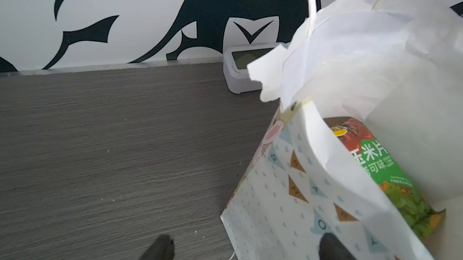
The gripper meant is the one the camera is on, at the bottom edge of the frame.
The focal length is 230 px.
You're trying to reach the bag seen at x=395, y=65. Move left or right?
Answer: right
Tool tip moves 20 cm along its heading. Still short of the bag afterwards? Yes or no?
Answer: no
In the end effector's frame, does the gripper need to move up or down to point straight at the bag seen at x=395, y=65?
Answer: up
